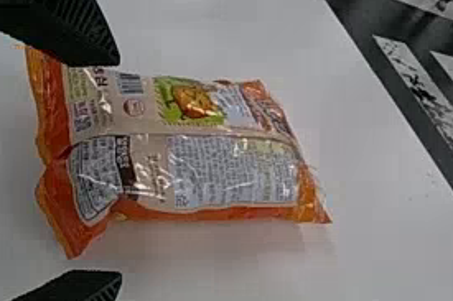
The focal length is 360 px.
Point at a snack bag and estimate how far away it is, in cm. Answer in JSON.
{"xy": [165, 147], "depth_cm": 25.2}
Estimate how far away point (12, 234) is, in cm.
23.5
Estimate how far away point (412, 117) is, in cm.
224.6
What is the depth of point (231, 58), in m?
0.463
